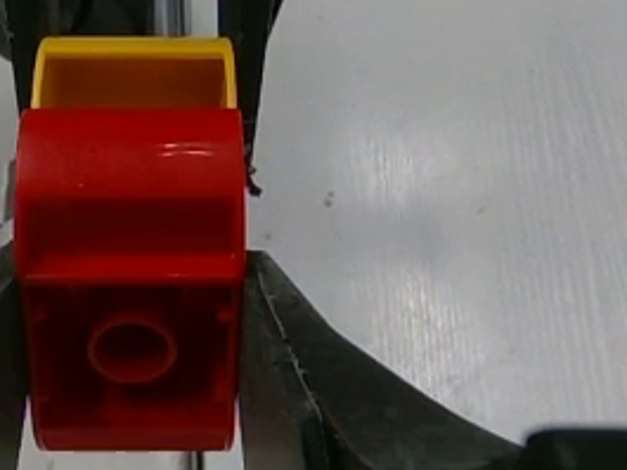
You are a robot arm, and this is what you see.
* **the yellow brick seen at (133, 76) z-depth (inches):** 6
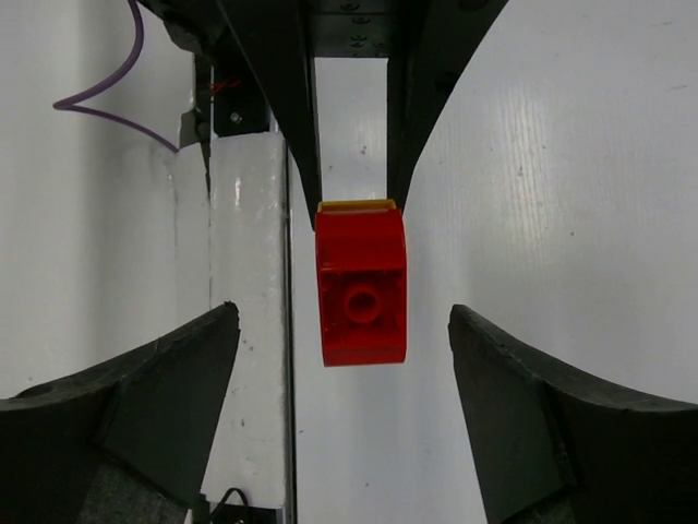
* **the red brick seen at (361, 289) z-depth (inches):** 6
